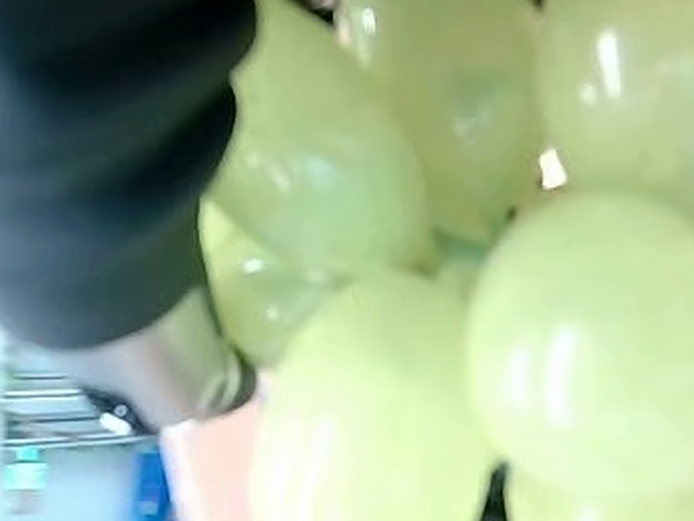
Input: Has the spot at pixel [272, 504] got more than 3.3 cm of space between it and the camera?
A: No
B: Yes
Output: B
Input: Guess how far the spot at pixel [294, 420] is from the lens.
A: 5 cm
B: 8 cm
Output: B
Input: Quick one: depth of the spot at pixel [507, 310]?
A: 13 cm
B: 7 cm
Output: B
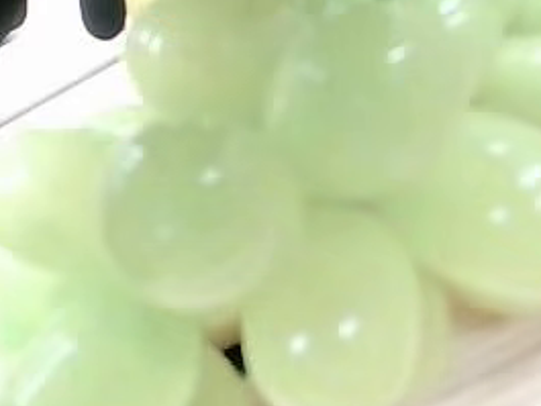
Input: Has the spot at pixel [229, 254] got more than 20 cm of space between it and the camera?
A: No
B: Yes
Output: A
Input: Guess how far the spot at pixel [395, 386] is from the lens.
A: 3 cm
B: 6 cm
C: 12 cm
Output: C
Input: Quick one: depth of the spot at pixel [386, 123]?
A: 8 cm
B: 11 cm
Output: B
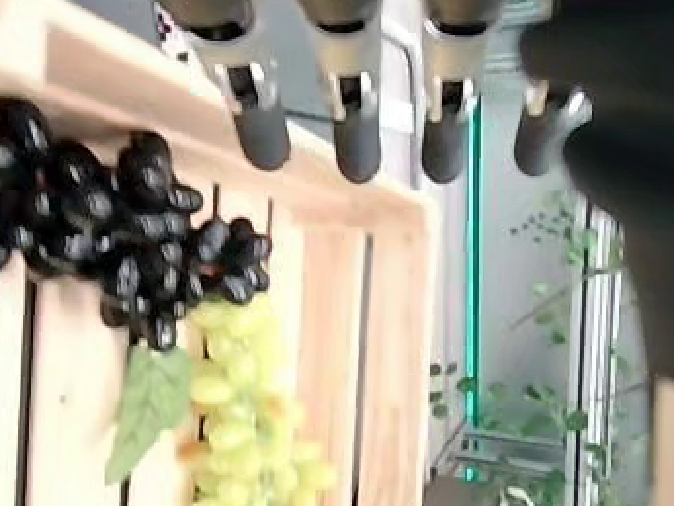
Input: Has the spot at pixel [249, 505] got more than 66 cm of space between it and the camera?
A: No
B: Yes
Output: A
Input: Guess how far the spot at pixel [667, 354] is from the lens.
A: 4 cm
B: 2 cm
C: 1 cm
D: 7 cm
Output: D
Input: Quick one: depth of the spot at pixel [305, 422]?
A: 20 cm
B: 45 cm
Output: B
